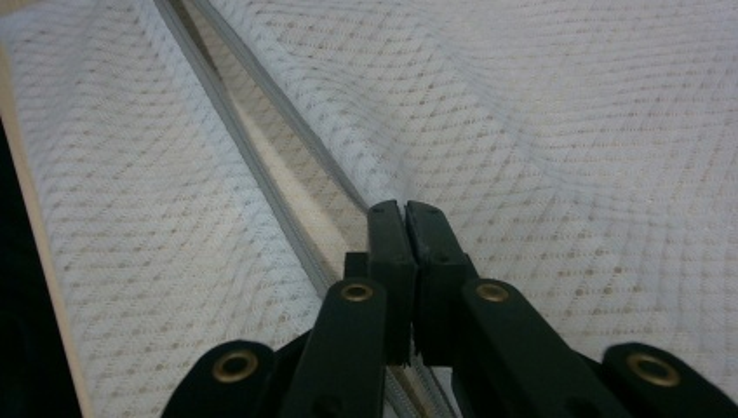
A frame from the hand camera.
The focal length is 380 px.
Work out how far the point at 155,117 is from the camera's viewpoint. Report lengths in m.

0.149 m

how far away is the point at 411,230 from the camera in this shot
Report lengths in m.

0.093 m

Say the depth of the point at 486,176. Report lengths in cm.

13.2 cm

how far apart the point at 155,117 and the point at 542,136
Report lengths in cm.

15.0 cm

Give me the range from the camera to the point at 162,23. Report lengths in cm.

16.3 cm

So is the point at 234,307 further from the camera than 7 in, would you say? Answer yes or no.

no

